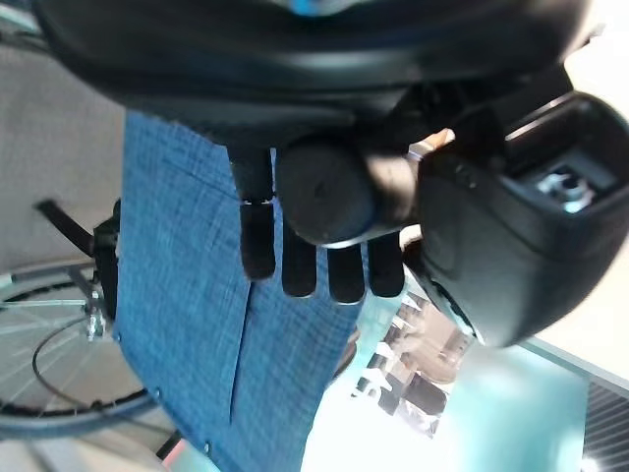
Distance, pixel <269, 198> to pixel <407, 156>?
(A) 0.124m
(B) 0.089m
(B)
i need the depth for pixel <269, 198>
(A) 0.325m
(B) 0.700m
(C) 0.151m
(C)
I'd like the distance from the camera to pixel <153, 176>.
(A) 0.403m
(B) 0.674m
(A)
